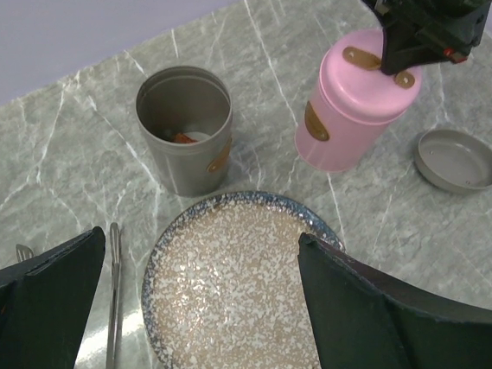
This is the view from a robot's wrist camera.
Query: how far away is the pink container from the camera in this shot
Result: About 354 mm.
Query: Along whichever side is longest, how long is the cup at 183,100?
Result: Roughly 170 mm at its longest.
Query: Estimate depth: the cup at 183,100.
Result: Somewhere near 432 mm.
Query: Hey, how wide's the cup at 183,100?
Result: Something like 95 mm.
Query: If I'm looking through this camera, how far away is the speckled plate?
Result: I'd estimate 429 mm.
